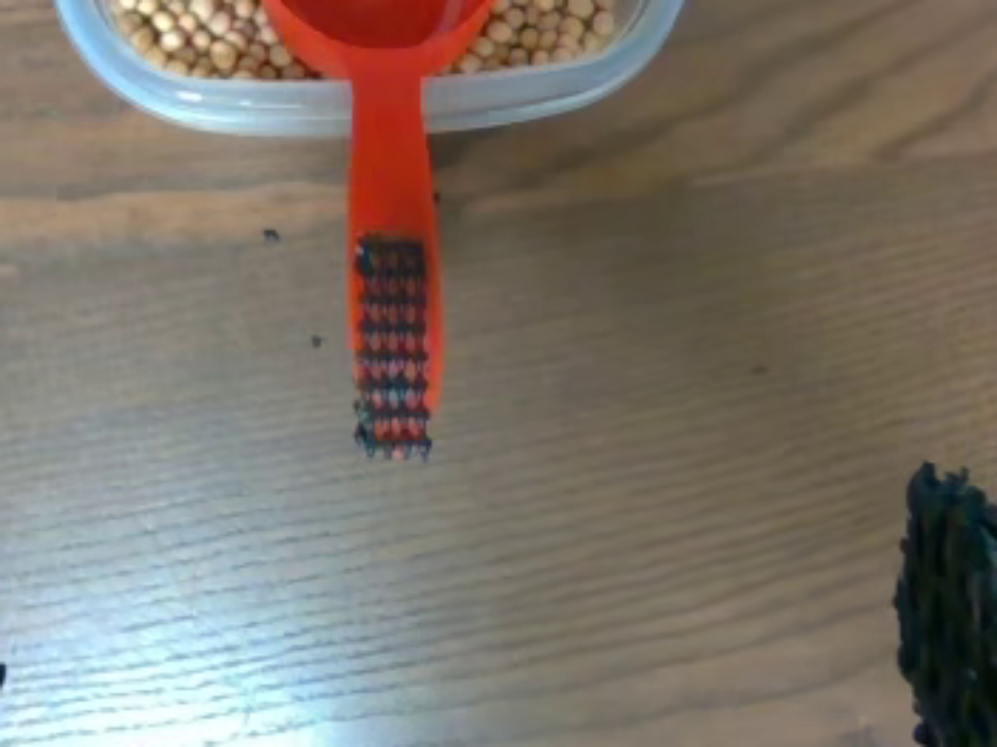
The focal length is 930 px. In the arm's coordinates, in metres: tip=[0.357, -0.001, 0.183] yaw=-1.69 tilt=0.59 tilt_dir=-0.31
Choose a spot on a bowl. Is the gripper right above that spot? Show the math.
Bowl: at (498, 97)
Where the gripper would land: (337, 473)
Error right in the picture: about 0.034 m
Error up in the picture: about 0.095 m
Picture right, in the arm's axes = (cos(yaw), sin(yaw)) = (cos(-1.69), sin(-1.69)) = (-0.119, -0.993)
Picture up, in the arm's axes = (-sin(yaw), cos(yaw)) = (0.993, -0.119)
Move = error right * picture right + error up * picture up = 0.034 * (-0.119, -0.993) + 0.095 * (0.993, -0.119) = (0.090, -0.045) m
Goal = tip + move = (0.357, -0.001) + (0.090, -0.045) = (0.447, -0.046) m
Distance to move = sqrt(0.090^2 + (-0.045)^2) = 0.101 m
Lined up (within 0.02 m)? 0.101 >= 0.02, so no
